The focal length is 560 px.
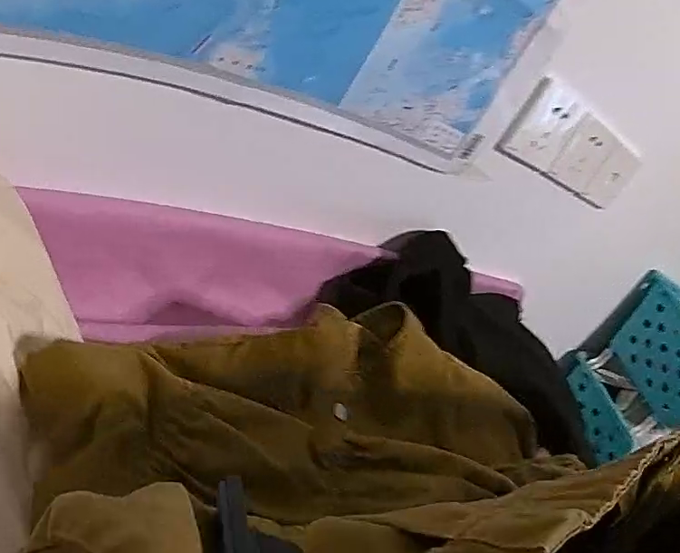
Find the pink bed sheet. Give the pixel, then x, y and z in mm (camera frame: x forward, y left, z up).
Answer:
(190,271), at (415, 113, 4)

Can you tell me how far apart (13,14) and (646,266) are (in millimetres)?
967

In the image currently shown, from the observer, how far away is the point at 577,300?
845mm

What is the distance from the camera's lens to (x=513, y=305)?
62.8 cm

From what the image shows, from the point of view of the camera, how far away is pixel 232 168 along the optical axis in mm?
399

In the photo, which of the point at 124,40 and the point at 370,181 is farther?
the point at 370,181

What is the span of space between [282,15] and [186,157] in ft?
0.394

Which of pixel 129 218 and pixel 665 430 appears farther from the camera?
pixel 665 430

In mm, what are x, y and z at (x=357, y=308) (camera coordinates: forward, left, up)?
(499, -16, -28)

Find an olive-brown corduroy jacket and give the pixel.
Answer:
(308, 452)

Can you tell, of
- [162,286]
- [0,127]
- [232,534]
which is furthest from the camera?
[162,286]

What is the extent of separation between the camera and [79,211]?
0.338 meters

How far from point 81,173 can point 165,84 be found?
0.082 m

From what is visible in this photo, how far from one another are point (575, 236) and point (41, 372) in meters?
0.662

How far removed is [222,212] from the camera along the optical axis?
42.2 cm

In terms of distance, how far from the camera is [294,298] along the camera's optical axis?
0.496m

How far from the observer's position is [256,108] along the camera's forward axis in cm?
37.1

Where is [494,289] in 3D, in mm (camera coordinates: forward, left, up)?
(674, -193, -12)

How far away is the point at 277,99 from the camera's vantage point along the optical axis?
1.222 feet
